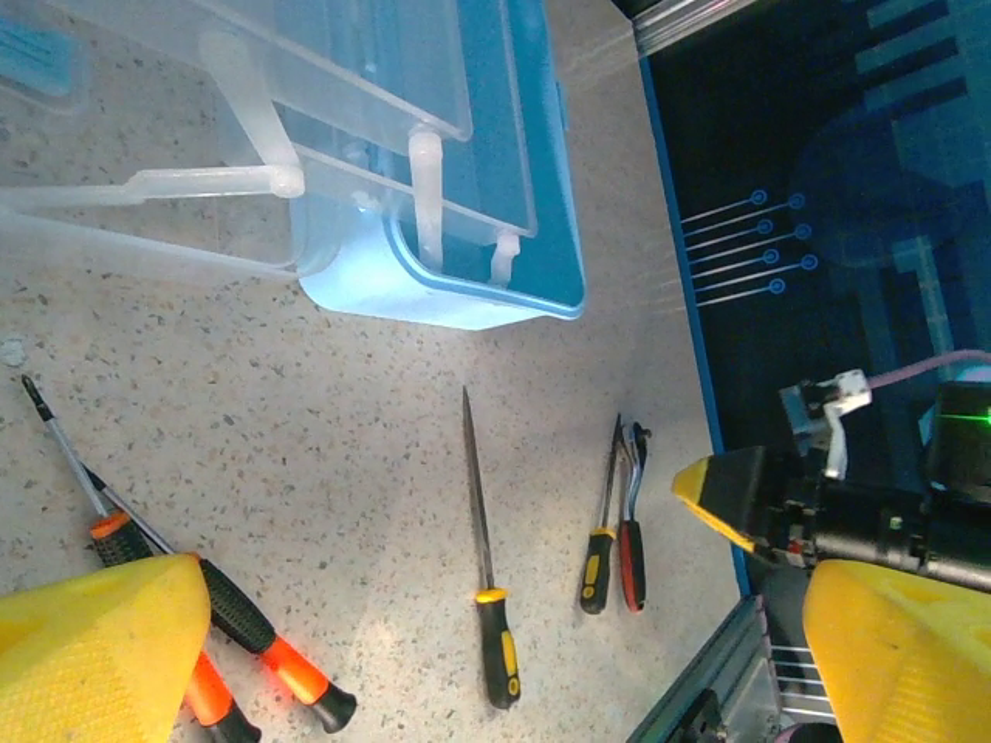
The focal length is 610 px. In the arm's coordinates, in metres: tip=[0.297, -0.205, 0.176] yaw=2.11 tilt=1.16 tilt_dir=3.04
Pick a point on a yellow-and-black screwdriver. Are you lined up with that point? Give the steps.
Yellow-and-black screwdriver: at (497, 638)
Spot straight below the gripper: (78, 587)
Offset right in the picture ≈ 0.201 m
Offset up in the picture ≈ -0.022 m
Picture right, in the arm's axes = (cos(yaw), sin(yaw)) = (cos(2.11), sin(2.11)) = (-0.513, 0.858)
Picture up, in the arm's axes = (-sin(yaw), cos(yaw)) = (-0.858, -0.513)
Move = offset right × picture right + offset up × picture up = 0.201 × (-0.513, 0.858) + (-0.022) × (-0.858, -0.513) = (-0.084, 0.184) m
New position = tip + move = (0.297, -0.205) + (-0.084, 0.184) = (0.213, -0.021) m
Distance to move = √((-0.084)² + 0.184²) = 0.202 m
Lined up (within 0.02 m)? 0.202 ≥ 0.02, so no
